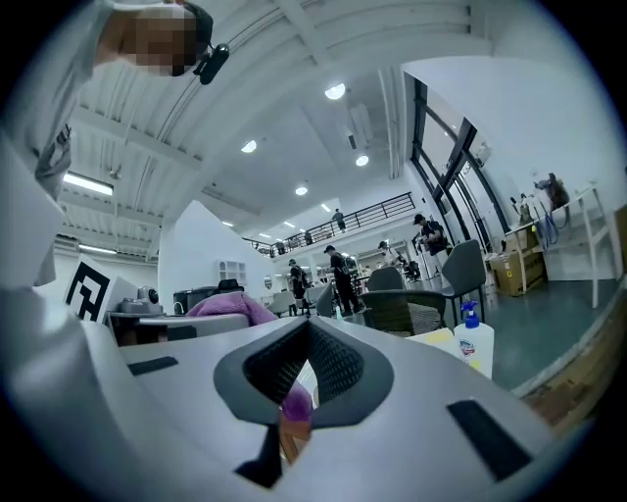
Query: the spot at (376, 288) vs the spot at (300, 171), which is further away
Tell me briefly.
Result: The spot at (300, 171) sits farther back.
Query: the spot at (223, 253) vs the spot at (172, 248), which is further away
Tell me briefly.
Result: The spot at (223, 253) sits farther back.
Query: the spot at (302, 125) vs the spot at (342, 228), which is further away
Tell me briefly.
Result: The spot at (342, 228) sits farther back.
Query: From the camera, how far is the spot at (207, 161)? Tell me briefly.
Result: 5.0ft.
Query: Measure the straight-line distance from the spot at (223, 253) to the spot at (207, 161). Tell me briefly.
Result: I get 9.5ft.
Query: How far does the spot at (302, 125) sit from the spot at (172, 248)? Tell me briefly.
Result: I'd say 14.4ft.
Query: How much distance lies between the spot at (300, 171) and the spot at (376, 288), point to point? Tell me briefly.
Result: Best guess: 15.8ft.
